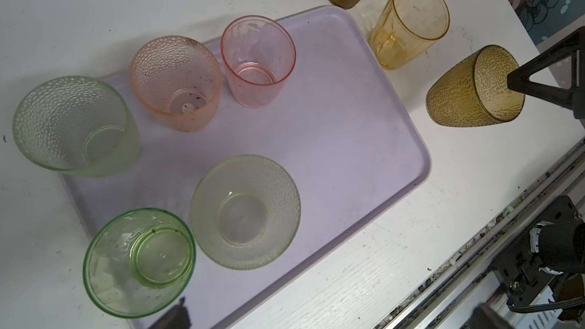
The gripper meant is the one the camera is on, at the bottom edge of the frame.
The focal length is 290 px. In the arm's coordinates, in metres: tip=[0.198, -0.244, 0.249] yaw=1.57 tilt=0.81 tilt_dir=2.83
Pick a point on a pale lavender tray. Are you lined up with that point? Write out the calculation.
Pale lavender tray: at (334, 129)
Going straight down, the gripper lands at: (256, 271)
Error right in the picture ≈ 0.089 m
Error up in the picture ≈ 0.161 m
Picture right, in the arm's axes = (cos(yaw), sin(yaw)) = (cos(1.57), sin(1.57)) = (0.001, 1.000)
Picture up, in the arm's axes = (-sin(yaw), cos(yaw)) = (-1.000, 0.001)
Move = error right · picture right + error up · picture up = 0.089 · (0.001, 1.000) + 0.161 · (-1.000, 0.001) = (-0.161, 0.089) m
Goal = tip + move = (0.198, -0.244) + (-0.161, 0.089) = (0.037, -0.155) m
Length of the move = √((-0.161)² + 0.089²) = 0.184 m
Lined up (within 0.02 m)? 0.184 ≥ 0.02, so no
